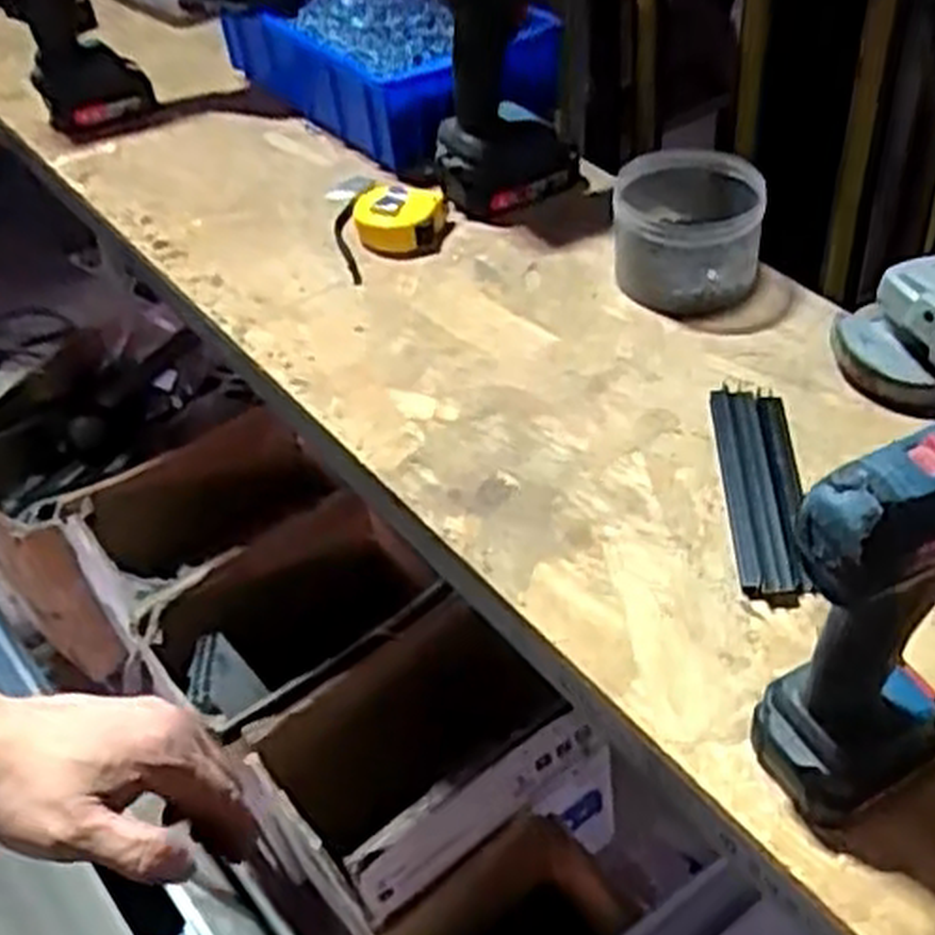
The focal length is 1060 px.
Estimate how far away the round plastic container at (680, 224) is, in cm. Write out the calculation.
Endpoints: (687, 149), (687, 319)
True size ~ 13.3 cm
Size in the image = 319 - 149 = 170 px
Distance from the camera = focal length * true size / size in the image = 1060 * 13.3 / 170 = 82.9 cm
